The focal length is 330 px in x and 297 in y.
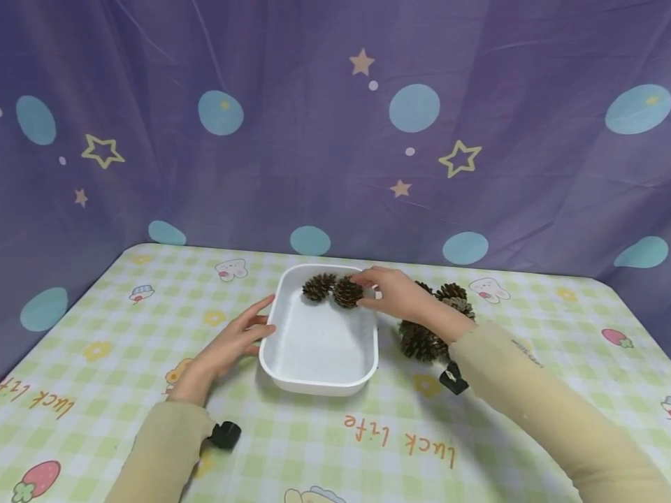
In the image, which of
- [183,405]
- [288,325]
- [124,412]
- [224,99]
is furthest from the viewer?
[288,325]

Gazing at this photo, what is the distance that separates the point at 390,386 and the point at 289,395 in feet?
0.481

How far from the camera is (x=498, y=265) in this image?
2.303 feet

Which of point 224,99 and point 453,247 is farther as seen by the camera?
point 453,247

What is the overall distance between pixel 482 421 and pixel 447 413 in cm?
4.5

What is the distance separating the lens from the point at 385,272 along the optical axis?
473mm

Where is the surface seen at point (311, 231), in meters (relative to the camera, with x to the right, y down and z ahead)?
(-0.048, -0.044, 0.670)

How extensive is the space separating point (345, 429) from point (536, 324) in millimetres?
386

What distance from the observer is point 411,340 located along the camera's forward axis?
19.65 inches

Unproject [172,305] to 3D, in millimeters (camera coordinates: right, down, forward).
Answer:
(-293, 109, 583)

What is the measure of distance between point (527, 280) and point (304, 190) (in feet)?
1.577

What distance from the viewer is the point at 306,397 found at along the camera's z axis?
18.23 inches

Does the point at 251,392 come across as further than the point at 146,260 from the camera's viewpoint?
No

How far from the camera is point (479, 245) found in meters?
0.673

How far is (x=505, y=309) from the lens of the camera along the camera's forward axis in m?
0.616

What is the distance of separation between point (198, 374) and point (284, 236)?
1.160 feet

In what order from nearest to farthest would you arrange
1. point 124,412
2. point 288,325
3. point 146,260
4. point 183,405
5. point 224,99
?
point 183,405 < point 124,412 < point 224,99 < point 288,325 < point 146,260

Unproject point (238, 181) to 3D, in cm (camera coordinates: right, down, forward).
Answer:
(-18.0, -14.4, 61.1)

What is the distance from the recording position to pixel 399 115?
1.681 ft

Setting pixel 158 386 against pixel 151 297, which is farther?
pixel 151 297

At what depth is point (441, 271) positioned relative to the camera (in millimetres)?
707

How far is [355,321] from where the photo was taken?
1.888 ft

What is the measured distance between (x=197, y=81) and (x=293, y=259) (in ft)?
1.300
